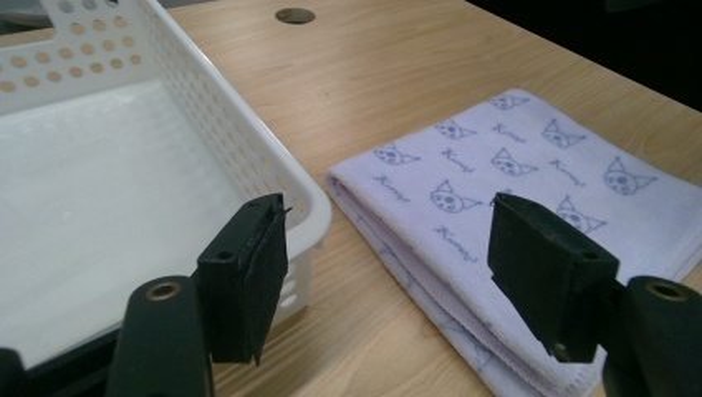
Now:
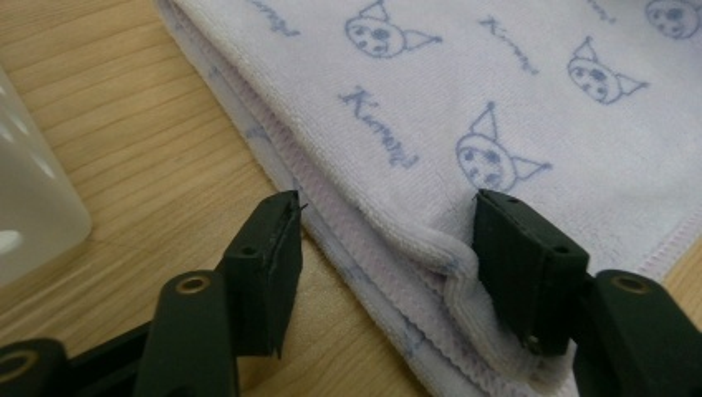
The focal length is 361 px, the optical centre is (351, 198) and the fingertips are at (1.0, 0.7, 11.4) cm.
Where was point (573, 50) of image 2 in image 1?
[559, 203]
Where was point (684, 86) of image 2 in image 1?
[629, 220]
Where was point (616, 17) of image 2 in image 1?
[585, 182]
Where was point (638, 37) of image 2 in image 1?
[600, 194]
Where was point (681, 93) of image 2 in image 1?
[627, 224]
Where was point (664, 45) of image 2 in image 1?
[618, 198]
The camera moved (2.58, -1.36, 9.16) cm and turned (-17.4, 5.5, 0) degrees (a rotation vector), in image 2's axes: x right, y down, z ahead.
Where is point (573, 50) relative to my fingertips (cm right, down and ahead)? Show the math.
In image 1: (559, 203)
Lens distortion: small
Corrected for the turn = (559, 203) rotated by (17.4, -5.5, 0) degrees = (522, 93)
Disparity in x = 522 - 573 = -51 px
Pixels from centre = 522 - 351 = 171 px
Depth = (focal length · move right - pixels from centre · move ahead) / disparity = (361 · 2.58 - 171 · 9.16) / (-51) = (931.38 - 1566.36) / (-51) = -634.98 / (-51) = 12.5 cm
Right of the camera = (x - centre x) · depth / focal length = (573 - 351) · 12.5 / 361 = 7.7 cm
Down from the camera = (y - centre y) · depth / focal length = (50 - 198) · 12.5 / 361 = -5.1 cm
Offset = (right, down, depth) - fingertips = (7.7, -5.1, 12.5) - (1.0, 0.7, 11.4) = (6.7, -5.8, 1.1) cm
Would closing now pinch that exact spot? no
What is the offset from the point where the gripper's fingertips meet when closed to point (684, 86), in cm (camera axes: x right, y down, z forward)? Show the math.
In image 1: (629, 220)
Lens distortion: small
Corrected for the turn = (629, 220) rotated by (17.4, -5.5, 0) degrees = (584, 111)
Disparity in x = 584 - 684 = -100 px
Pixels from centre = 584 - 351 = 233 px
Depth = (focal length · move right - pixels from centre · move ahead) / disparity = (361 · 2.58 - 233 · 9.16) / (-100) = (931.38 - 2134.28) / (-100) = -1202.9 / (-100) = 12.0 cm
Right of the camera ≈ 11.2 cm
Down from the camera ≈ -3.8 cm
Offset = (right, down, depth) - fingertips = (11.2, -3.8, 12.0) - (1.0, 0.7, 11.4) = (10.2, -4.5, 0.6) cm
Would closing now pinch that exact spot? no
